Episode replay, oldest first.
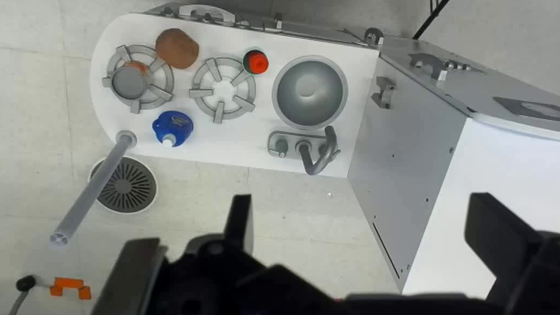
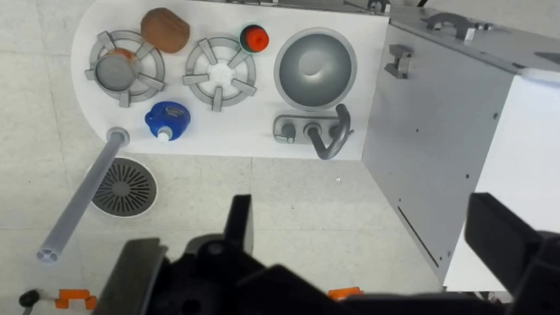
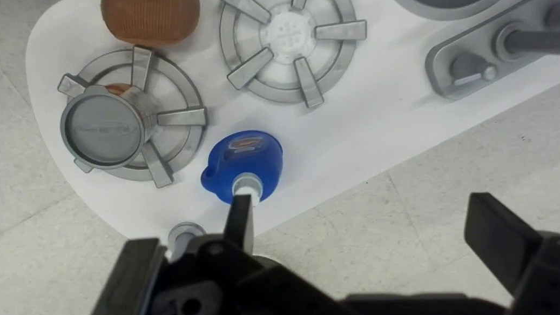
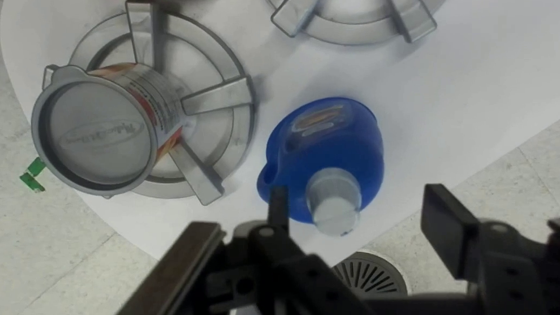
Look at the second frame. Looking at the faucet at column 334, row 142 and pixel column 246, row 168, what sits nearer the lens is the faucet at column 334, row 142.
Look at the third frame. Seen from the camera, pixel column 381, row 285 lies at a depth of 0.949 metres.
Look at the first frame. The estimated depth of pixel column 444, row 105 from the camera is 0.522 metres.
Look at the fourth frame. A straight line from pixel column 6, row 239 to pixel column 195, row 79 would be 0.860 metres long.
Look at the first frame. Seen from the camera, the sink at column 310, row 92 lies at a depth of 0.839 metres.
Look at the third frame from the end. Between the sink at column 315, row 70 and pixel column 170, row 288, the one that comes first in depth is pixel column 170, row 288.
